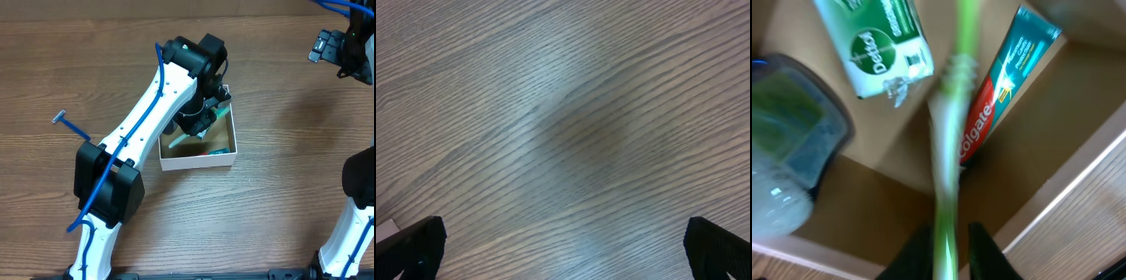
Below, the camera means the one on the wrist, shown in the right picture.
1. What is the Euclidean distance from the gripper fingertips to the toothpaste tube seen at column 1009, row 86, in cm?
13.2 centimetres
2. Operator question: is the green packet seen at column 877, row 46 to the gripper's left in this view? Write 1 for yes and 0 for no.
1
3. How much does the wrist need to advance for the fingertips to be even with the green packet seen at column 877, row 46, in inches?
3.7 inches
